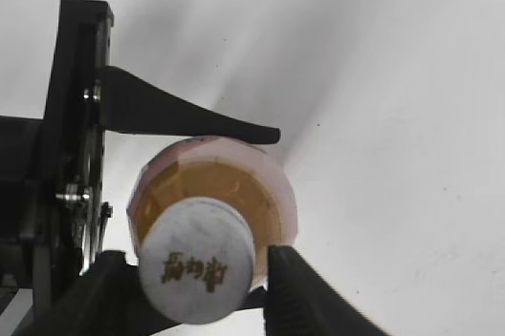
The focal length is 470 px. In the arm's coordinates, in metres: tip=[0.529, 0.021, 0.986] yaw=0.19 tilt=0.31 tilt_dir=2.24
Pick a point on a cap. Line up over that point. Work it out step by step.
Cap: at (197, 272)
Where the gripper would land: (196, 283)
Offset right in the picture ≈ 0.002 m
Offset up in the picture ≈ 0.007 m
Picture right, in the arm's axes = (cos(yaw), sin(yaw)) = (cos(0.19), sin(0.19)) = (0.982, 0.189)
Picture up, in the arm's axes = (-sin(yaw), cos(yaw)) = (-0.189, 0.982)
Move = offset right × picture right + offset up × picture up = 0.002 × (0.982, 0.189) + 0.007 × (-0.189, 0.982) = (0.001, 0.007) m
Goal = tip + move = (0.529, 0.021) + (0.001, 0.007) = (0.530, 0.028) m
Length of the move = √(0.001² + 0.007²) = 0.007 m
Lined up before the move (within 0.02 m)? 0.007 < 0.02, so yes
